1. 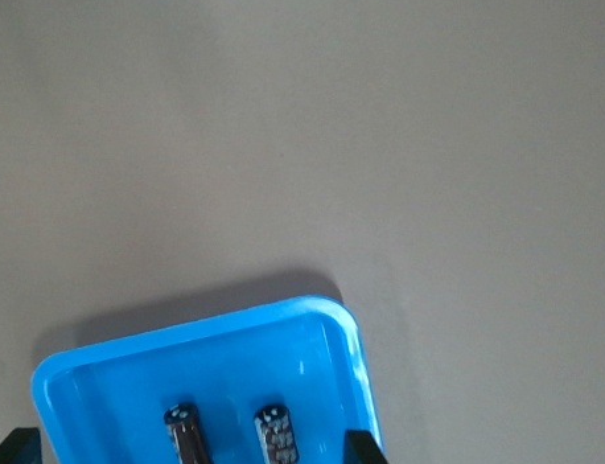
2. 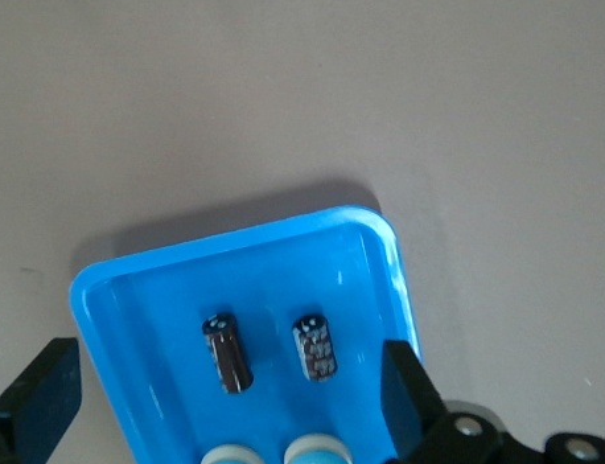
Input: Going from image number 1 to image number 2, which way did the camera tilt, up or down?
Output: down
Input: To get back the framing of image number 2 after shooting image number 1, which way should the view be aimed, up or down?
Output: down
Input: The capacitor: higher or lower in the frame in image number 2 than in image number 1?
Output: higher
